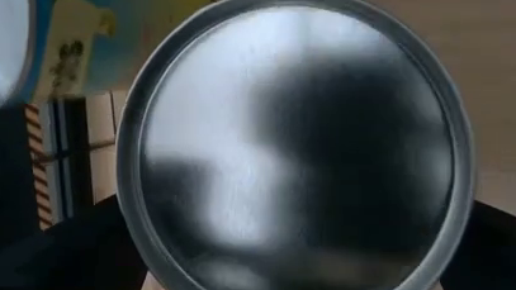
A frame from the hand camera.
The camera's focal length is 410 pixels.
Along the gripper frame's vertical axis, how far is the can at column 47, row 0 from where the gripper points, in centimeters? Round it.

up 5

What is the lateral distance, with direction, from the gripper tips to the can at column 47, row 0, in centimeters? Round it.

left 7

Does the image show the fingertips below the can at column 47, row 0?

yes

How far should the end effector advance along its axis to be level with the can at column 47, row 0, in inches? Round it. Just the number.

1

